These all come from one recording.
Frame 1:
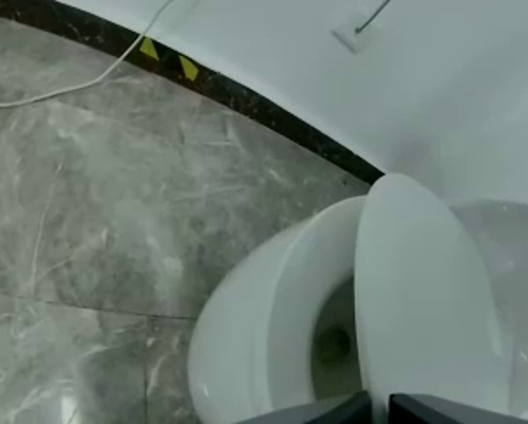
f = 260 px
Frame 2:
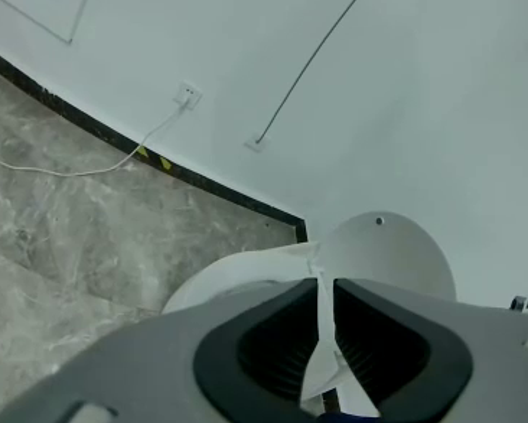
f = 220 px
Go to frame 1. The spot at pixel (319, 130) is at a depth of 93 centimeters.
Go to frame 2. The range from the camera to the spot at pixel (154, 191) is 103 centimeters.
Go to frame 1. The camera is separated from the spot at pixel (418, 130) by 86 centimeters.
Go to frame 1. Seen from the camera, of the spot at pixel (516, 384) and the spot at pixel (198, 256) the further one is the spot at pixel (198, 256).
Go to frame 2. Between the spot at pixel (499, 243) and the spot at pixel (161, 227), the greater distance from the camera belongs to the spot at pixel (161, 227).
